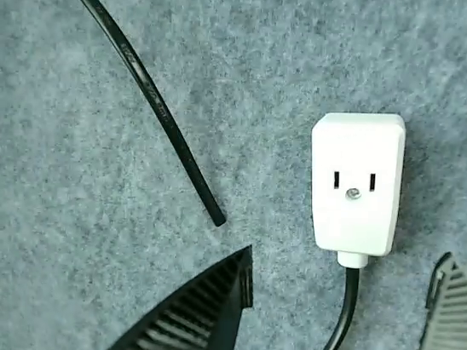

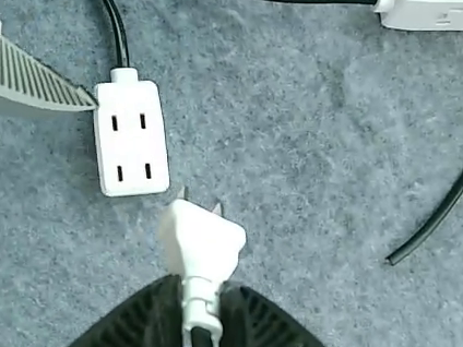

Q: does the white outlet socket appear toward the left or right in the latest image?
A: left
